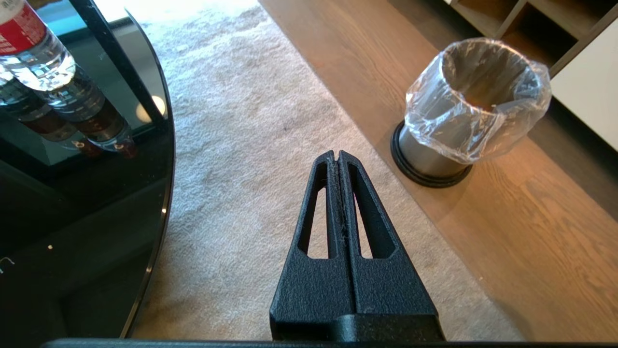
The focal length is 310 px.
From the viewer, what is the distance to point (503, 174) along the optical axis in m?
0.868

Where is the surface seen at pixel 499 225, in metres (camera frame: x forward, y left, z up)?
(0.806, -0.490, -0.113)

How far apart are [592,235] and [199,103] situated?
112.1 cm

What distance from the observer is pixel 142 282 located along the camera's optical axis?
0.969 feet

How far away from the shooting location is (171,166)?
35.5cm

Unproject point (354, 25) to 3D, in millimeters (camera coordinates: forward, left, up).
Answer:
(1101, -159, 547)

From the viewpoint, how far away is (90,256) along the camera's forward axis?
0.308 meters

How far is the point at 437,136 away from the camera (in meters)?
0.594

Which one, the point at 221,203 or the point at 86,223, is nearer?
the point at 86,223

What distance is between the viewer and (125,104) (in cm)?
38.6

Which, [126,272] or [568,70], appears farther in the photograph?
[568,70]

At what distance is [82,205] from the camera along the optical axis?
1.090 feet

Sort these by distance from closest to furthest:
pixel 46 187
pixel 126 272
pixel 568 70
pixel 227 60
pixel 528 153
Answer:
pixel 126 272, pixel 46 187, pixel 568 70, pixel 528 153, pixel 227 60

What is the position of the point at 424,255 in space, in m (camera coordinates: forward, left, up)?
(0.767, -0.281, -0.180)

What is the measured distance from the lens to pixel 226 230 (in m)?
0.778

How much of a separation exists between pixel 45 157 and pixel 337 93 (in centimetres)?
76.4

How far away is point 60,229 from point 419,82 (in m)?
0.651

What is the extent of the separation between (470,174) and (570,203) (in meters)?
0.269

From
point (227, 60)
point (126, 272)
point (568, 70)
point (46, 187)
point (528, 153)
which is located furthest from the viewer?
point (227, 60)

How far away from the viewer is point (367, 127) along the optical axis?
0.922 m

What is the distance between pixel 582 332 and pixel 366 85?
826 mm

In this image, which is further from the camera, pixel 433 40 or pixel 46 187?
pixel 433 40
